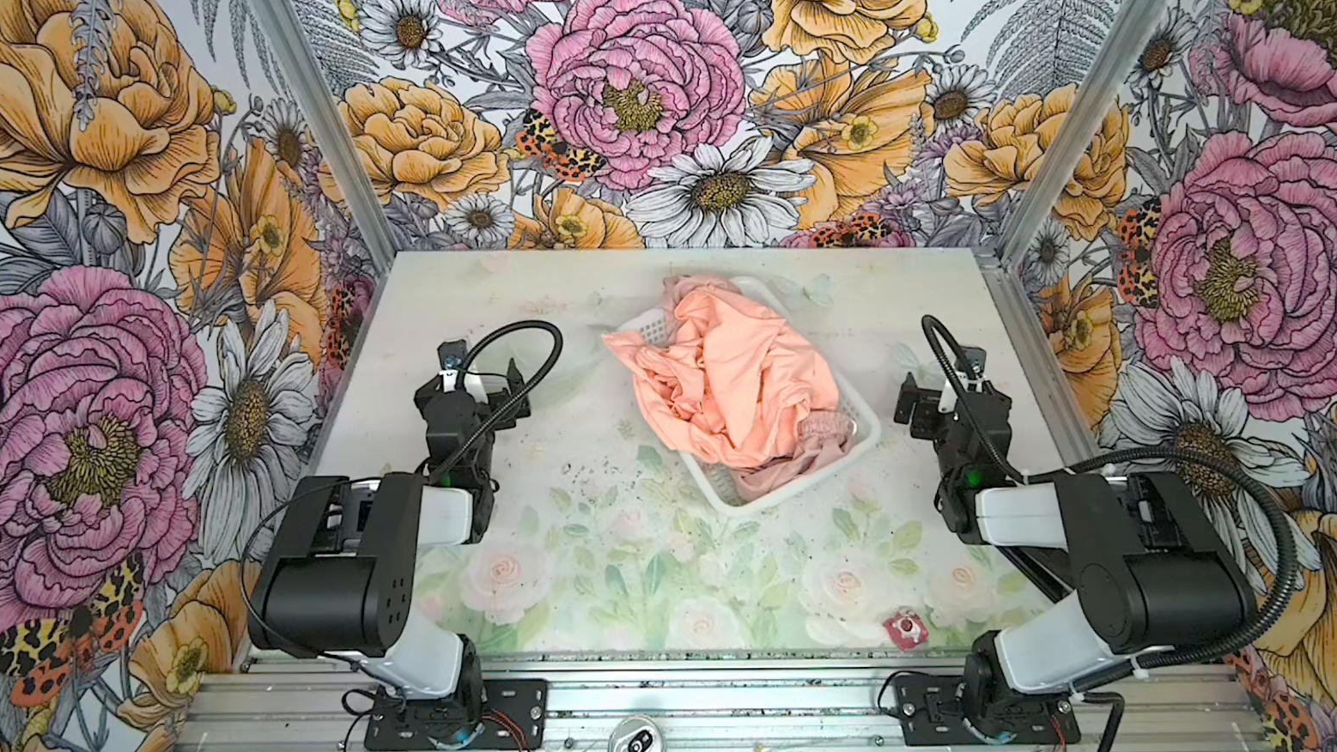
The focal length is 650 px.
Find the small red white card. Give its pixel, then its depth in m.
(906, 629), 0.764 m
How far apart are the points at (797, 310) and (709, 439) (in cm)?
36.1
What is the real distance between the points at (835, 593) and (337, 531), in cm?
60.9
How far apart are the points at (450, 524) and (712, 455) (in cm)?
35.7
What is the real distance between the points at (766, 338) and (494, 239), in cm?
61.6
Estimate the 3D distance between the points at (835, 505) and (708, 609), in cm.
23.0
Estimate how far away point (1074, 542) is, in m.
0.512
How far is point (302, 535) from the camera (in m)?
0.484
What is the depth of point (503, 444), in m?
0.983
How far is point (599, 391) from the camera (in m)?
1.062
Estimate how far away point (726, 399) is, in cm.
88.4
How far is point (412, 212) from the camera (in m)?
1.208
